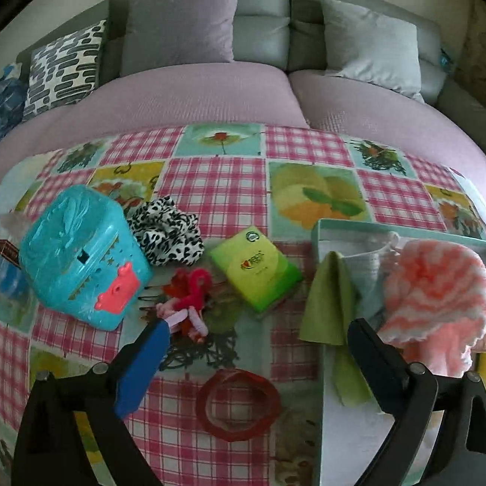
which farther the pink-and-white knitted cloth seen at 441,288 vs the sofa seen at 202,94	sofa
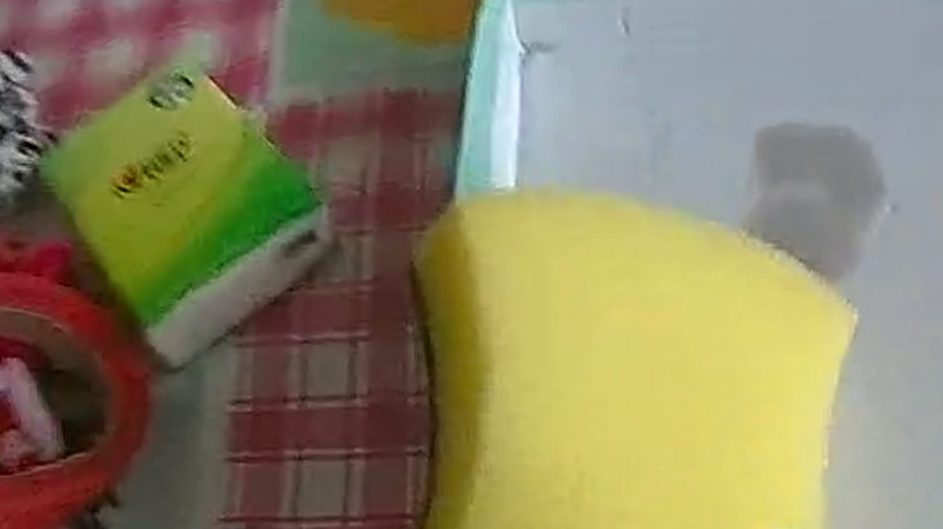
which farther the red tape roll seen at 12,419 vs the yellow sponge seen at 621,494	red tape roll
